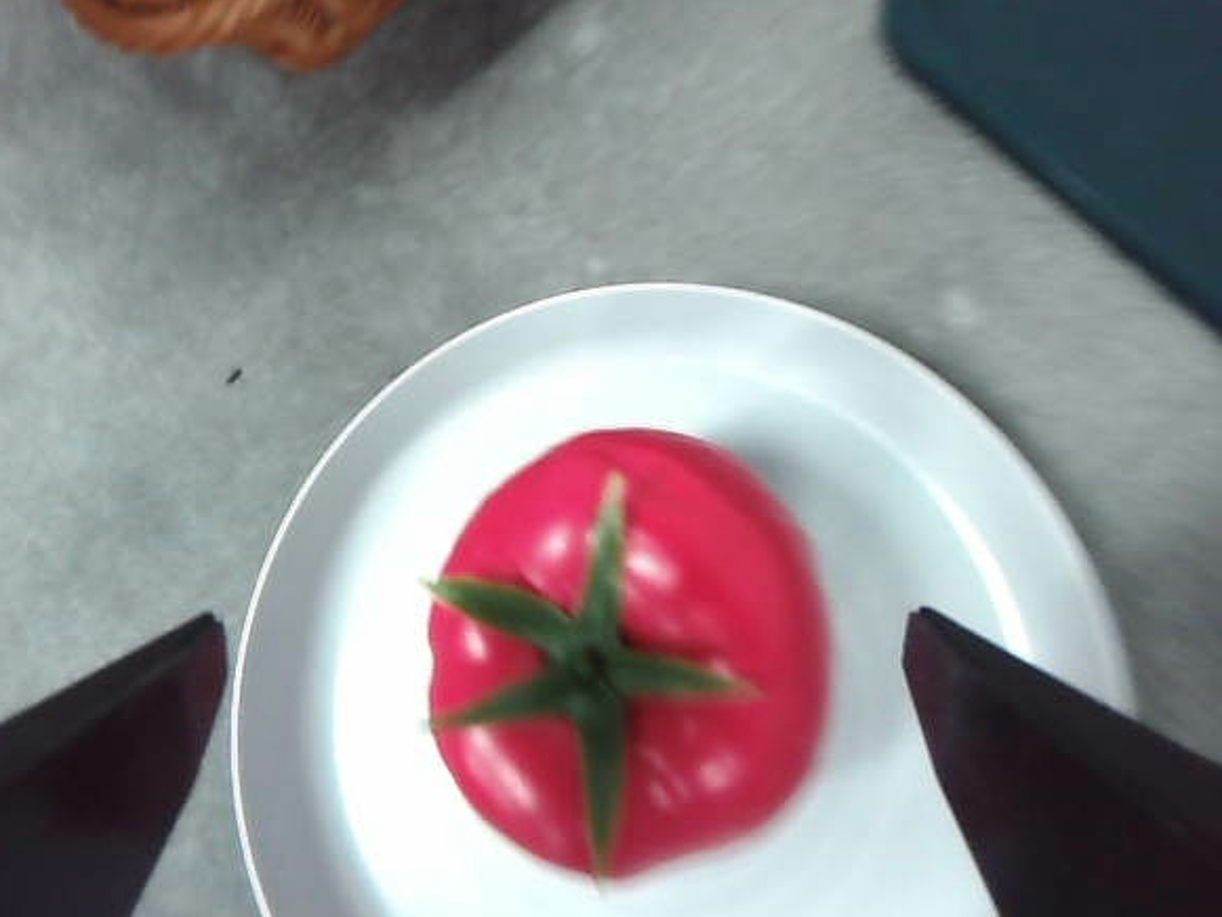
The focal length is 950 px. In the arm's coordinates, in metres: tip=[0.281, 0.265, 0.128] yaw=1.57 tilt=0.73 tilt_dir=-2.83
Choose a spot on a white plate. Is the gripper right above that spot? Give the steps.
White plate: pixel (329, 608)
Where the gripper would land: (620, 658)
Gap right in the picture ≈ -0.083 m
Gap up in the picture ≈ 0.017 m
Picture right, in the arm's axes = (cos(yaw), sin(yaw)) = (cos(1.57), sin(1.57)) = (0.001, 1.000)
Picture up, in the arm's axes = (-sin(yaw), cos(yaw)) = (-1.000, 0.001)
Move = gap right × picture right + gap up × picture up = -0.083 × (0.001, 1.000) + 0.017 × (-1.000, 0.001) = (-0.017, -0.083) m
Goal = tip + move = (0.281, 0.265) + (-0.017, -0.083) = (0.264, 0.182) m
Length of the move = √((-0.017)² + (-0.083)²) = 0.085 m
Lined up (within 0.02 m)? 0.085 ≥ 0.02, so no
